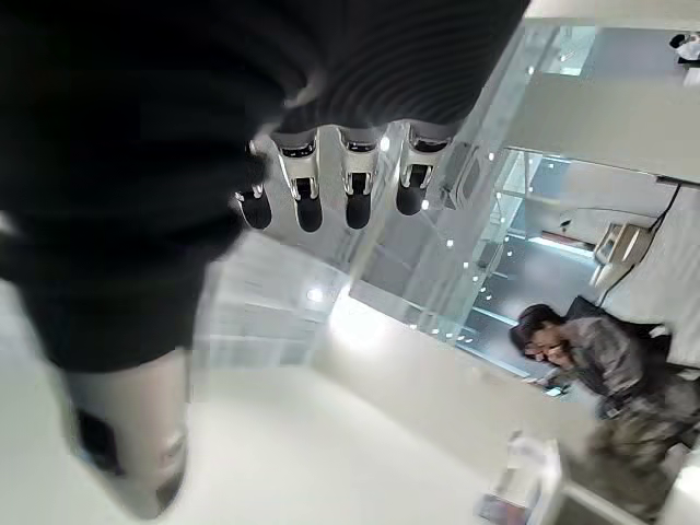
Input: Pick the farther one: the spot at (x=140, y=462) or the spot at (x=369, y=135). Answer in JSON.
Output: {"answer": "spot at (x=369, y=135)"}
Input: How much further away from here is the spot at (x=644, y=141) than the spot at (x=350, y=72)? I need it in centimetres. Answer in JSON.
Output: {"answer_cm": 149.4}
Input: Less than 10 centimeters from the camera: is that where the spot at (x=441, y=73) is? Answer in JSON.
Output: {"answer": true}
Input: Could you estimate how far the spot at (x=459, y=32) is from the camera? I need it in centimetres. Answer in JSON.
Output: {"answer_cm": 6.2}
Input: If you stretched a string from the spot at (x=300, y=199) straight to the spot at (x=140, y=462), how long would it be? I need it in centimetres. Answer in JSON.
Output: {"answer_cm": 14.0}
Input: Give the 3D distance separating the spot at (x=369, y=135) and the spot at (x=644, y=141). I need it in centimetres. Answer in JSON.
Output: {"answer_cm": 210.7}
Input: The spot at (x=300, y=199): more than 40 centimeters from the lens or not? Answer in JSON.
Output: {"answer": false}
